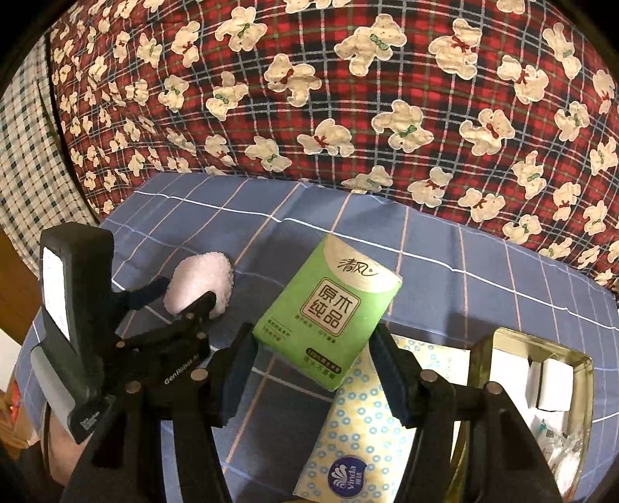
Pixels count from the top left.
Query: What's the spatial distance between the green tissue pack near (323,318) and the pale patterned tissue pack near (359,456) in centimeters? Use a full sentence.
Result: The distance separating the green tissue pack near (323,318) and the pale patterned tissue pack near (359,456) is roughly 9.0 cm.
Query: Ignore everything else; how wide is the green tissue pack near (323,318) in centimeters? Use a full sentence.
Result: The green tissue pack near (323,318) is roughly 4.6 cm across.
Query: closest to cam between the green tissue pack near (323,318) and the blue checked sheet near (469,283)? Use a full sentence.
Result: In the comparison between the green tissue pack near (323,318) and the blue checked sheet near (469,283), the closer to the camera is the green tissue pack.
